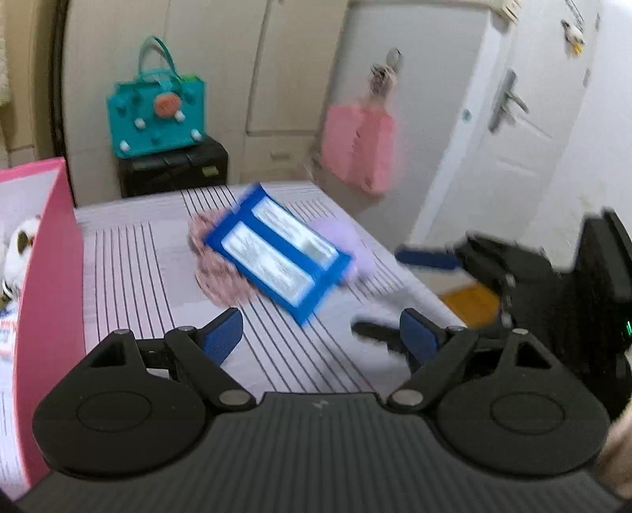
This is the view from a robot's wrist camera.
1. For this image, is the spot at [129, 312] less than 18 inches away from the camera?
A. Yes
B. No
A. Yes
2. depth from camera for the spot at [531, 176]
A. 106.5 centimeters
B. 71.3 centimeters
A. 106.5 centimeters
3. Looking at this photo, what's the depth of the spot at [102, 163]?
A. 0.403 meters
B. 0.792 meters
B. 0.792 meters
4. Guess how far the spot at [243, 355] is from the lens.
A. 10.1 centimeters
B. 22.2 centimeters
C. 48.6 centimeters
B. 22.2 centimeters
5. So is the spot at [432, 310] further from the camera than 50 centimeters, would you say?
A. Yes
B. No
B. No
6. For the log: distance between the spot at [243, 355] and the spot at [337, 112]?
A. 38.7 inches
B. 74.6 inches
A. 38.7 inches
